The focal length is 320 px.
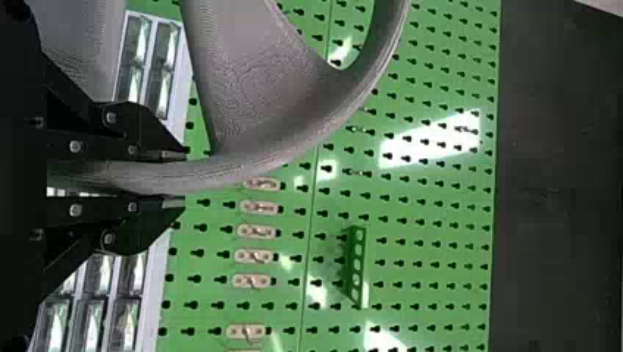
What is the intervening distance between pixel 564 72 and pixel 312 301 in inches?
42.47

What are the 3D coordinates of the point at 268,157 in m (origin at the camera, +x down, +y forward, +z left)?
(-0.010, 0.143, 0.020)

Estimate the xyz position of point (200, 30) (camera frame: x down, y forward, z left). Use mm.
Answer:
(-69, 145, 52)

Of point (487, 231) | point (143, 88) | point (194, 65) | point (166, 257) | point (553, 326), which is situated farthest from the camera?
point (553, 326)

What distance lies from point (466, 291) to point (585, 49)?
3.043 feet

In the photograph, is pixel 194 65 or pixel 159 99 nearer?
pixel 194 65

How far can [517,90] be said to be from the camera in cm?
96.1

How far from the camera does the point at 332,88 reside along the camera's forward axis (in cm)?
17.1

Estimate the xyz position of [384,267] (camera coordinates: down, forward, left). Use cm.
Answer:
(20.5, 73.0, -16.4)

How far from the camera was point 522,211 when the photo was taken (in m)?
0.948

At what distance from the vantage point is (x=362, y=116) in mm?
744

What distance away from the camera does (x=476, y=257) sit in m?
0.805

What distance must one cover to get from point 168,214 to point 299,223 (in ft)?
1.801

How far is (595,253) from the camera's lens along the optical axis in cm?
101.5

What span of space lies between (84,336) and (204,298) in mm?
221

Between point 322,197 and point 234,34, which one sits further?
point 322,197

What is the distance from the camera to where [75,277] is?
0.426 m

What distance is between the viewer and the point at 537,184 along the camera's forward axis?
96.9 cm

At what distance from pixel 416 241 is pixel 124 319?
60.6 cm

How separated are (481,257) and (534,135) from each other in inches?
17.83

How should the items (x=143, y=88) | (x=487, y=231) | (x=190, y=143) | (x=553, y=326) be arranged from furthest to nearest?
(x=553, y=326) → (x=487, y=231) → (x=190, y=143) → (x=143, y=88)

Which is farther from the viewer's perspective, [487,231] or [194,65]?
[487,231]

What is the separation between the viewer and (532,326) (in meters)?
0.928
